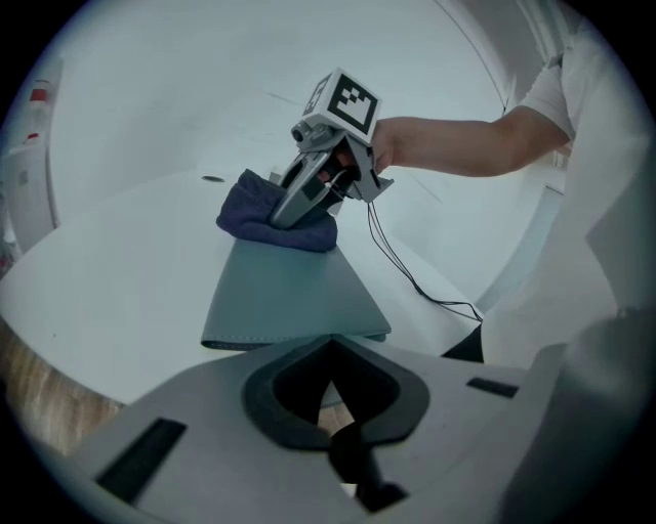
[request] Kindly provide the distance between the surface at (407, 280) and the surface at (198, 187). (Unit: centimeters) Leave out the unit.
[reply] 48.5
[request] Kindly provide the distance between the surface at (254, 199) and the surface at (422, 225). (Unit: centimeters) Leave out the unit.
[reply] 90.0
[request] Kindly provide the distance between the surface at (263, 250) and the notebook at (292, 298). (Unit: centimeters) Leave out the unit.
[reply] 6.5
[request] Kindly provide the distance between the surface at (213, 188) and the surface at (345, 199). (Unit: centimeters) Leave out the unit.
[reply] 46.2
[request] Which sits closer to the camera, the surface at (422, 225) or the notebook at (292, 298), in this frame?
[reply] notebook at (292, 298)
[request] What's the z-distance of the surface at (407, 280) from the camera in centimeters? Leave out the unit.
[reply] 29.2
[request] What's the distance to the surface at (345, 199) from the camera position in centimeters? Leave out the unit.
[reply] 59.8
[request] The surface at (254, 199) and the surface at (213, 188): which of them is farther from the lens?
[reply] surface at (213, 188)
